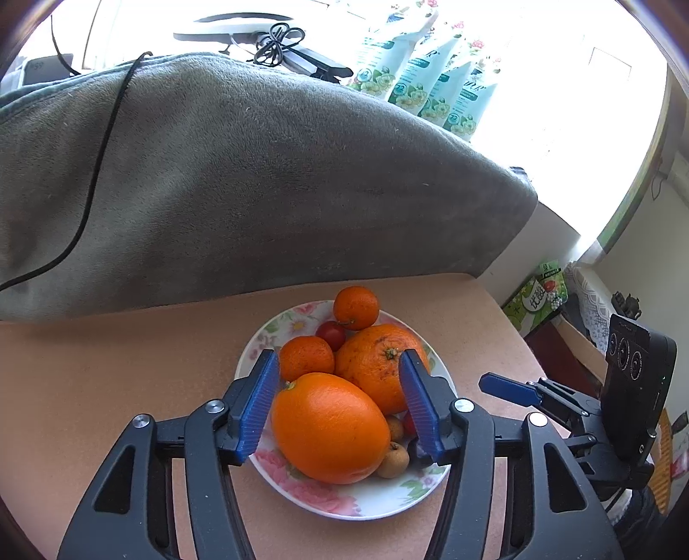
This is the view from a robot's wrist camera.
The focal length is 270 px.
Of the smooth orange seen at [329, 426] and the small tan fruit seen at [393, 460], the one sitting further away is the small tan fruit.
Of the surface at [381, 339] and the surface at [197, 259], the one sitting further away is the surface at [381, 339].
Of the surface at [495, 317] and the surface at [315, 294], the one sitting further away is the surface at [495, 317].
